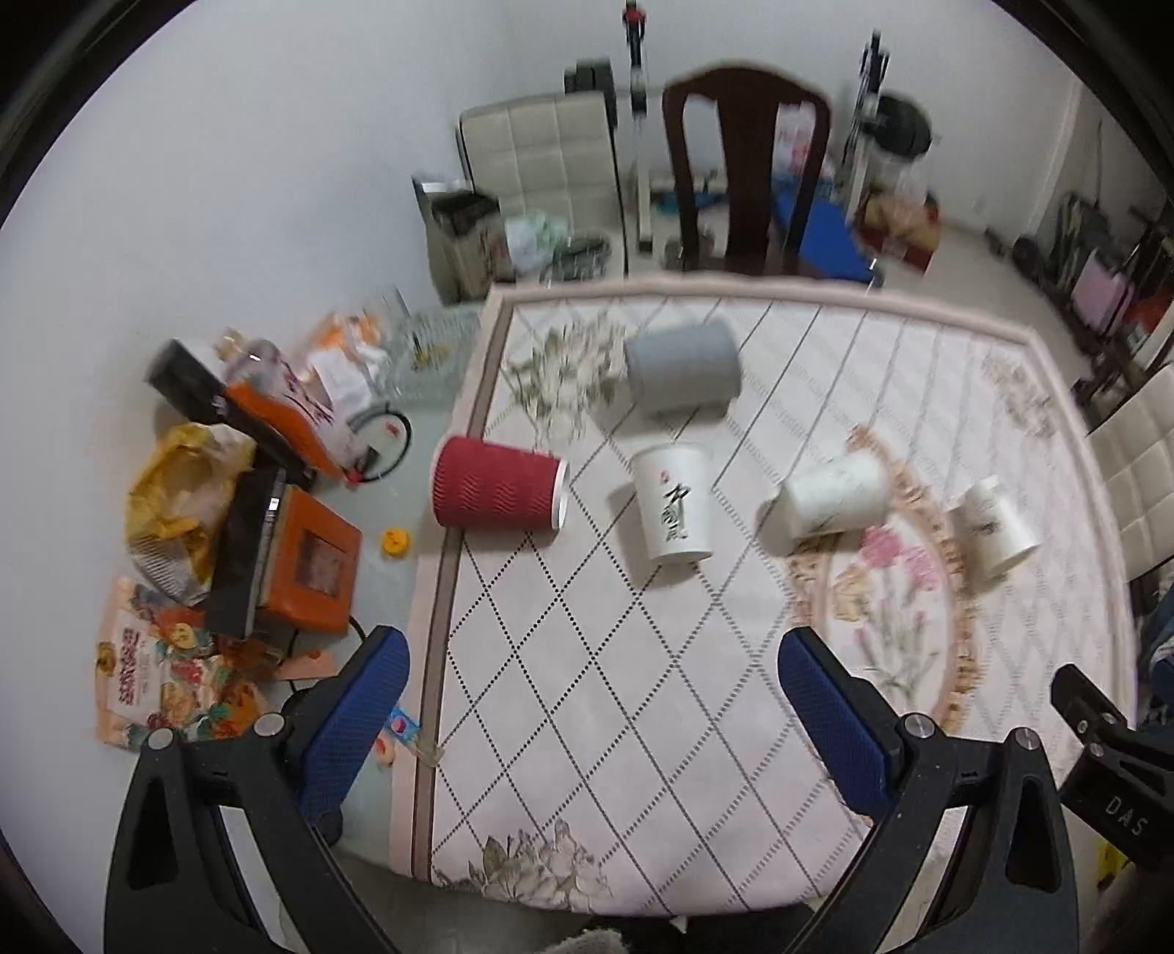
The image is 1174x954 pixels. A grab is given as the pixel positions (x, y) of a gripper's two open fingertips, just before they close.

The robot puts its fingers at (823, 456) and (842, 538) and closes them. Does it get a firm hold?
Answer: Yes

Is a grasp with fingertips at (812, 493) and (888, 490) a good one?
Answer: No

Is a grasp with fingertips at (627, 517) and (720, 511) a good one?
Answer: Yes

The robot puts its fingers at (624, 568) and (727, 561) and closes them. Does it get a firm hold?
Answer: No

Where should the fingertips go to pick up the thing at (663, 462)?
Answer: [[627, 512], [720, 505]]

